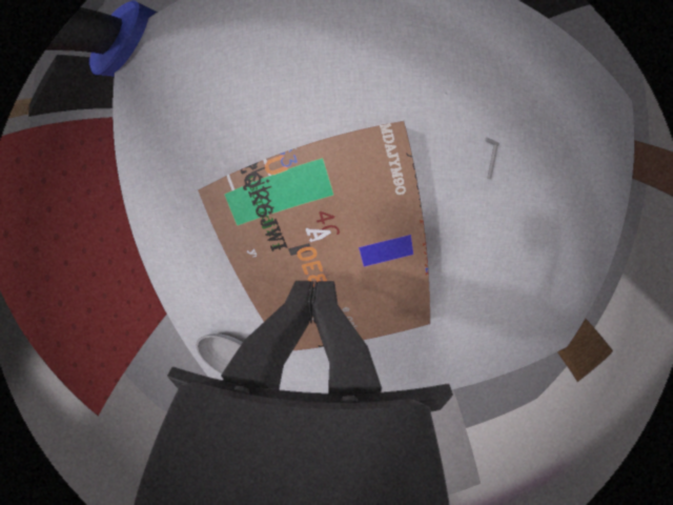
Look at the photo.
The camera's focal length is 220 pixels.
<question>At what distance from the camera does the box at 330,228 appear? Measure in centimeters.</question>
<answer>14.6 cm.</answer>
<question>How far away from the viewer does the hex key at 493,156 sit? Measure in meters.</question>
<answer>The depth is 0.132 m.</answer>
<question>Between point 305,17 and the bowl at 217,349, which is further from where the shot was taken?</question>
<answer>The more distant is the bowl at 217,349.</answer>
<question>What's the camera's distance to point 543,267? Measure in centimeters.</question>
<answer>About 18.1 cm from the camera.</answer>
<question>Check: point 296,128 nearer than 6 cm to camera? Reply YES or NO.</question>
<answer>NO.</answer>
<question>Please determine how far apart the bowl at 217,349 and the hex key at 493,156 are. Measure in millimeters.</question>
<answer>~360 mm</answer>
